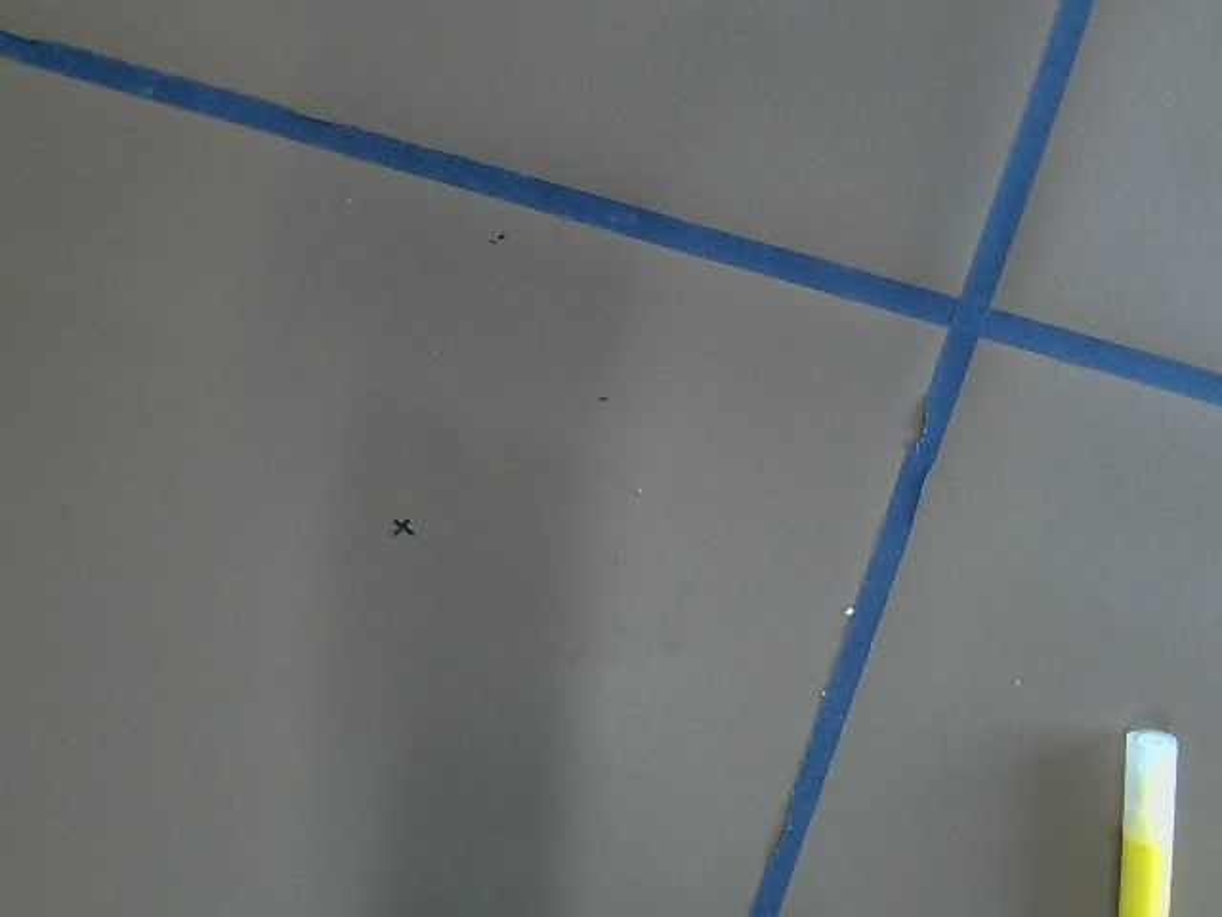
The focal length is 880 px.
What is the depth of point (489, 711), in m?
0.32
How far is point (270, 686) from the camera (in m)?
0.32
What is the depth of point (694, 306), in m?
0.30
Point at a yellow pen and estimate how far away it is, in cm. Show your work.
Position in the image: (1152, 753)
Edge pixels: (1123, 822), (1172, 825)
Span in the image = √((1172 - 1123)² + (825 - 822)²) = 49 px
Physical span ≈ 1.6 cm
Depth = focal length · physical span / span in the image = 880 · 1.6 / 49 = 28.7 cm
